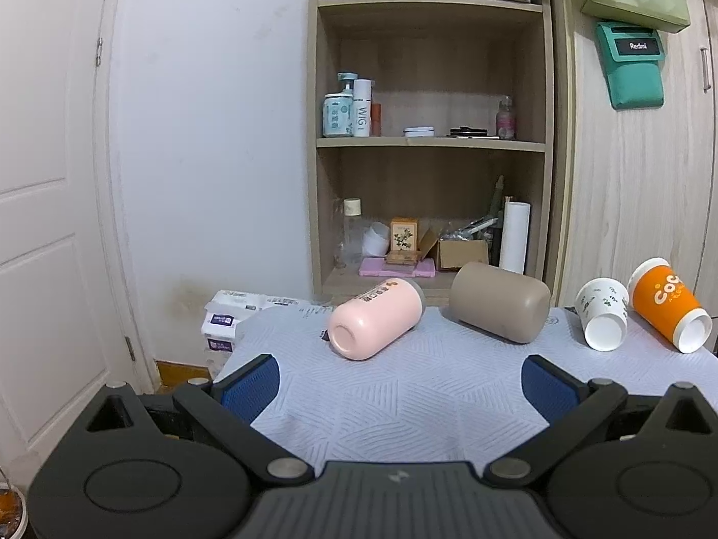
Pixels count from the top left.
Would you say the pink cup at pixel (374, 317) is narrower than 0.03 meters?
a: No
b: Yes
a: No

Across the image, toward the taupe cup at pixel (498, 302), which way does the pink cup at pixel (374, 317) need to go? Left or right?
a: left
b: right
b: right

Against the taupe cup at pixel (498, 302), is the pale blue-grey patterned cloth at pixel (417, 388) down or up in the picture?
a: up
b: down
b: down

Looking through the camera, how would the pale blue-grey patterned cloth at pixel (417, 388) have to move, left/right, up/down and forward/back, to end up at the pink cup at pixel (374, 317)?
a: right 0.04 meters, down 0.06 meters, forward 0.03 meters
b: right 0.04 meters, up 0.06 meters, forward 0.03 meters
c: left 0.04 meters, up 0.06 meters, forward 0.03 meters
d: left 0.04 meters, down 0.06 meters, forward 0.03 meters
c: left 0.04 meters, up 0.06 meters, forward 0.03 meters

